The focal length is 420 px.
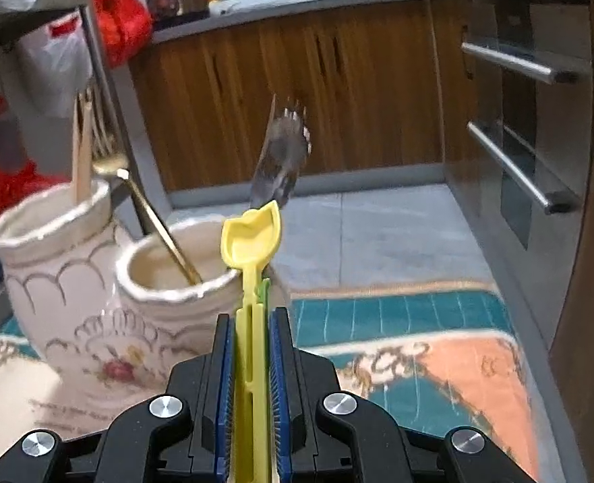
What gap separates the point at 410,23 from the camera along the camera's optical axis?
1.330m

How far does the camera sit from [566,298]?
1.973 ft

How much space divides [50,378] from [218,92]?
1453mm

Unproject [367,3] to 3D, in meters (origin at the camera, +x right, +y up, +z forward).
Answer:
(0.272, 0.848, 1.312)

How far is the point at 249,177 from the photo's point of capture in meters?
1.711

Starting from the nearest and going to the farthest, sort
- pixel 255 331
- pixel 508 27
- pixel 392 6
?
pixel 255 331, pixel 508 27, pixel 392 6

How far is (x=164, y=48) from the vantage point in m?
1.456

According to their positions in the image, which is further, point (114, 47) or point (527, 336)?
point (114, 47)

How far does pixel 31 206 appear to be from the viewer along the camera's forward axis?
233 mm

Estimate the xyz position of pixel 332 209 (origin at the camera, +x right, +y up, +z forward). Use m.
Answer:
(0.139, 0.123, 1.601)

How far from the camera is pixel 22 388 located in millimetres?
257

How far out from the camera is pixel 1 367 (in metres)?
0.278

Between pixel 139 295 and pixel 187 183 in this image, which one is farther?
pixel 187 183

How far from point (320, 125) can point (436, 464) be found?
1.576m

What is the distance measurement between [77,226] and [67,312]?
4.6 cm

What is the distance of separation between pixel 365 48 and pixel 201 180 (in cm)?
87.7

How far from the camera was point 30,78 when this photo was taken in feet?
2.798

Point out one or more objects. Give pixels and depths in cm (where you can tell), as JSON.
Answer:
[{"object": "yellow scoop", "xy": [252, 244], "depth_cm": 14.8}, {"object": "clear plastic fork", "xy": [281, 156]}, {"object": "gold utensil", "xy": [153, 217], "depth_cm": 23.3}, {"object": "patterned cloth", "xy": [396, 359], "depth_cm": 24.9}]
